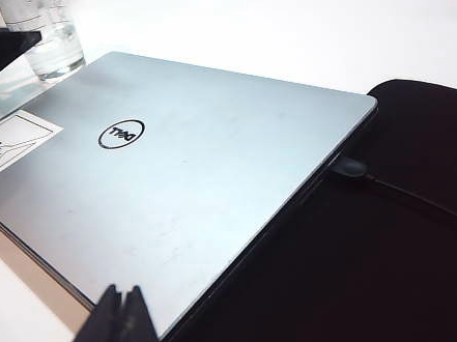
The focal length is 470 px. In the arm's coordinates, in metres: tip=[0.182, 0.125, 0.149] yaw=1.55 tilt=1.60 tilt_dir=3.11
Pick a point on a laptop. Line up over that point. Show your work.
Laptop: at (164, 165)
Spot straight below the gripper: below the picture
Offset right in the picture ≈ -0.029 m
Offset up in the picture ≈ 0.216 m
Picture right, in the arm's axes = (cos(yaw), sin(yaw)) = (cos(1.55), sin(1.55)) = (0.021, 1.000)
Picture up, in the arm's axes = (-sin(yaw), cos(yaw)) = (-1.000, 0.021)
Move = offset right × picture right + offset up × picture up = -0.029 × (0.021, 1.000) + 0.216 × (-1.000, 0.021) = (-0.217, -0.024) m
New position = tip + move = (0.182, 0.125) + (-0.217, -0.024) = (-0.035, 0.101) m
Distance to move = √((-0.217)² + (-0.024)²) = 0.218 m
Lined up to begin with (within 0.02 m)? 0.218 ≥ 0.02, so no
